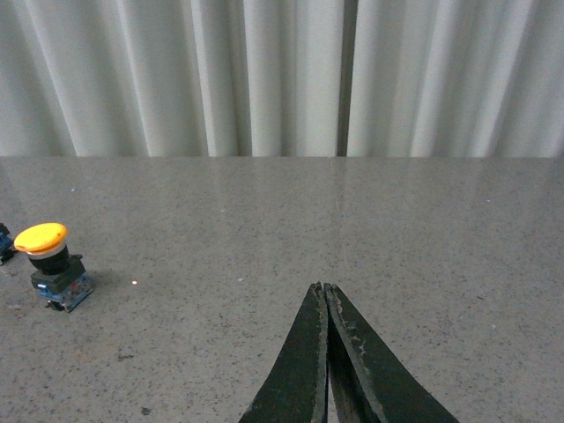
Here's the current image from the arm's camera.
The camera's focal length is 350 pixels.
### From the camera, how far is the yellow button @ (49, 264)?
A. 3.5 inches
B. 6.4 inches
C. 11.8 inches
C.

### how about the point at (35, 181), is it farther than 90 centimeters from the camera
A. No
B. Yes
A.

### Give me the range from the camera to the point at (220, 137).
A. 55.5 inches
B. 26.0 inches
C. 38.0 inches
B.

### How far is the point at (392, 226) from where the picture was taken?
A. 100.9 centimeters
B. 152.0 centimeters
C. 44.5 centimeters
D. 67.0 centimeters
C.

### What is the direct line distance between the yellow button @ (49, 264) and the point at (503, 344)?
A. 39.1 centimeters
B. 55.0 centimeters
A.

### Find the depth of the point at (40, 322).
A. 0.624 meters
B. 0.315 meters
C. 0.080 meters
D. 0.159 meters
B.

